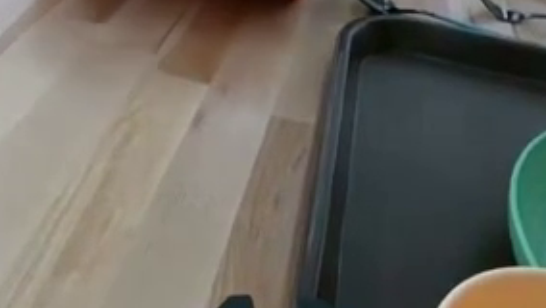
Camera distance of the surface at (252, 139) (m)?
0.375 meters
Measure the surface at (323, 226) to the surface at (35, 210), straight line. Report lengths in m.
0.141 meters
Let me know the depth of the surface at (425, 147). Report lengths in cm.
39.7 centimeters
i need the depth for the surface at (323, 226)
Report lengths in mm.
305 millimeters
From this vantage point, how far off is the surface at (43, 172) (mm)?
317 millimeters
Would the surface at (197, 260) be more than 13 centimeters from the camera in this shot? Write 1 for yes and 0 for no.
1
